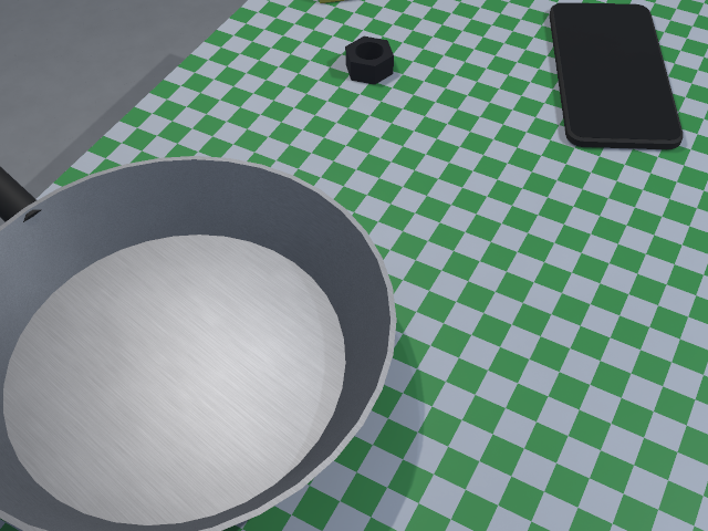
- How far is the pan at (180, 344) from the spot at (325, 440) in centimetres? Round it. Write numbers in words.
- eleven centimetres
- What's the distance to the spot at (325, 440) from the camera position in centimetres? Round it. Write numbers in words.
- forty-two centimetres
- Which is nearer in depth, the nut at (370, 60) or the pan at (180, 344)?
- the pan
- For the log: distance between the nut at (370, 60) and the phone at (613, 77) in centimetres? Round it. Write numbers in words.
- seventeen centimetres
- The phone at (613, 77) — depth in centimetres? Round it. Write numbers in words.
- sixty-one centimetres
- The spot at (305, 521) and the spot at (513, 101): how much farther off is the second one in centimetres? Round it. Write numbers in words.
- nineteen centimetres
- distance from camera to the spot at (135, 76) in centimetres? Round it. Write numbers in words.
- one hundred sixty-four centimetres
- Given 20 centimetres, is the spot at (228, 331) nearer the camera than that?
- no
